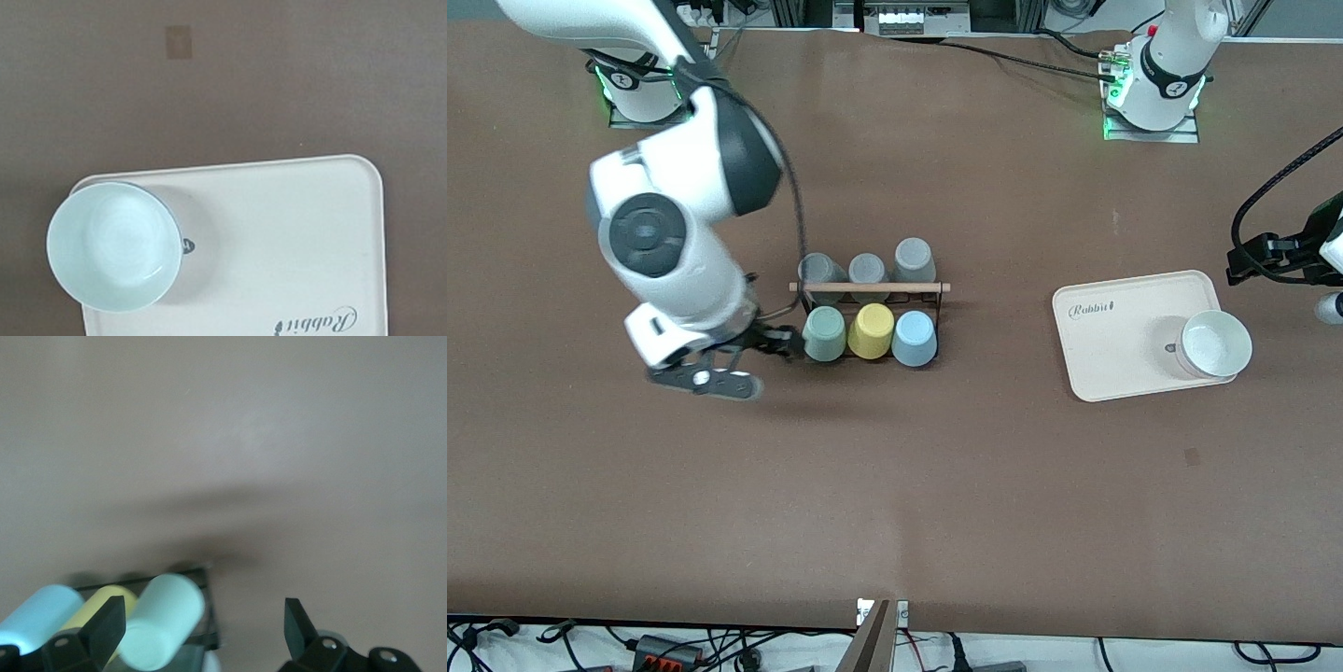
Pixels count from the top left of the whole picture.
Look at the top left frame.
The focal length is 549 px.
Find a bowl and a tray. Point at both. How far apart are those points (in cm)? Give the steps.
Bowl: at (111, 246), depth ≈ 52.7 cm
Tray: at (278, 254), depth ≈ 55.0 cm
Offset in the image plane ≈ 16.1 cm
Depth offset = 55.0 - 52.7 = 2.3 cm
Straight-line distance = √(offset in the image plane² + depth offset²) = √(16.1² + 2.3²) = 16.3 cm
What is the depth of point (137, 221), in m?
0.52
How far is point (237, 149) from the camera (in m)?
0.53
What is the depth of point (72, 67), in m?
0.51
